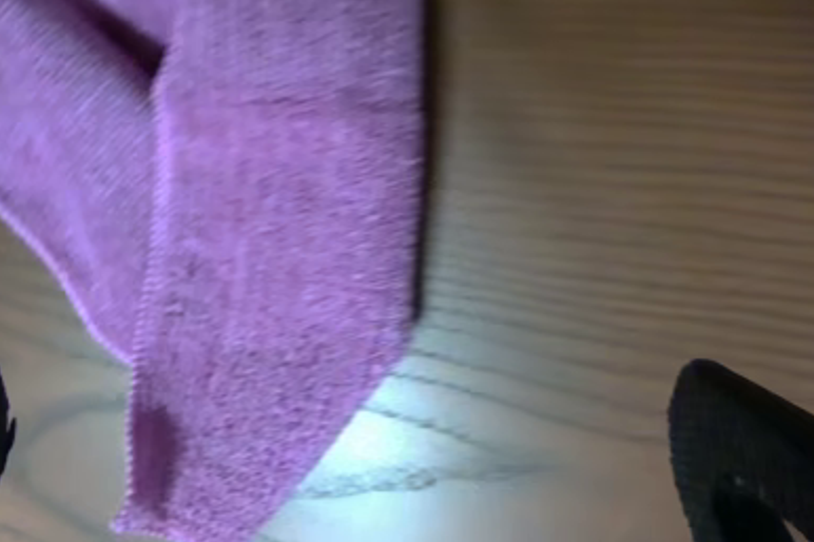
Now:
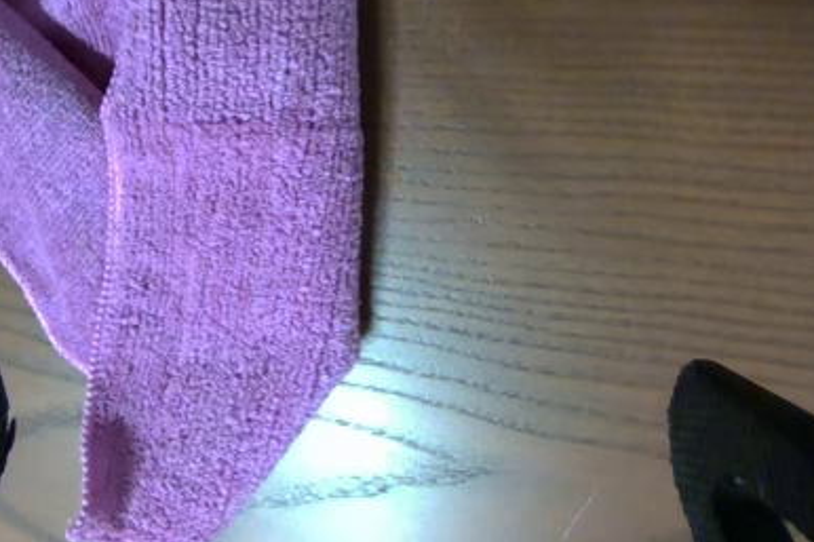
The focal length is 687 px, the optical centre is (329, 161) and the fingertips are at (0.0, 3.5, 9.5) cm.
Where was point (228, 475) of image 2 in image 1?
[275, 465]
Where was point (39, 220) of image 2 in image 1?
[81, 206]
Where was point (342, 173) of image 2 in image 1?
[401, 157]
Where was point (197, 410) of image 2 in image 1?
[243, 399]
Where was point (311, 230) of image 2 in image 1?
[367, 215]
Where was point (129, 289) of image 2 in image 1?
[174, 276]
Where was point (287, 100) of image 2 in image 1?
[347, 80]
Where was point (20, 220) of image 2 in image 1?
[60, 206]
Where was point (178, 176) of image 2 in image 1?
[230, 158]
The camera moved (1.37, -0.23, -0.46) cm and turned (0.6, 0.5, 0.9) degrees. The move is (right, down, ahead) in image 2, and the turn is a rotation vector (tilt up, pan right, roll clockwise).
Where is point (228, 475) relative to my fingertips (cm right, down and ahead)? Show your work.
Match in image 1: (275, 465)
Lens distortion: small
With the camera's turn undone = (275, 465) rotated by (-0.6, -0.5, -0.9) degrees = (274, 475)
Disparity in x = 274 − 228 = 46 px
Pixels from centre = 274 − 329 = -55 px
Depth = (focal length × move right − pixels from centre × move ahead) / disparity = (687 × 1.37 − (-55) × (-0.46)) / 46 = (941.19 − 25.3) / 46 = 915.89 / 46 = 19.9 cm
Right of the camera = (x − centre x) × depth / focal length = (228 − 329) × 19.9 / 687 = -2.9 cm
Down from the camera = (y − centre y) × depth / focal length = (475 − 161) × 19.9 / 687 = 9.1 cm
Offset = (right, down, depth) − fingertips = (-2.9, 9.1, 19.9) − (0.0, 3.5, 9.5) = (-2.9, 5.6, 10.4) cm
Is that point where the fingertips would close? no
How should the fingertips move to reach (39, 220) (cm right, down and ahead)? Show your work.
Match in image 1: (81, 206)
Lens distortion: small
With the camera's turn undone = (81, 206) rotated by (-0.6, -0.5, -0.9) degrees = (75, 217)
Disparity in x = 75 − 39 = 36 px
Pixels from centre = 75 − 329 = -254 px
Depth = (focal length × move right − pixels from centre × move ahead) / disparity = (687 × 1.37 − (-254) × (-0.46)) / 36 = (941.19 − 116.84) / 36 = 824.35 / 36 = 22.9 cm
Right of the camera = (x − centre x) × depth / focal length = (39 − 329) × 22.9 / 687 = -9.7 cm
Down from the camera = (y − centre y) × depth / focal length = (220 − 161) × 22.9 / 687 = 2.0 cm
Offset = (right, down, depth) − fingertips = (-9.7, 2.0, 22.9) − (0.0, 3.5, 9.5) = (-9.7, -1.5, 13.4) cm
Is that point where the fingertips would close? no
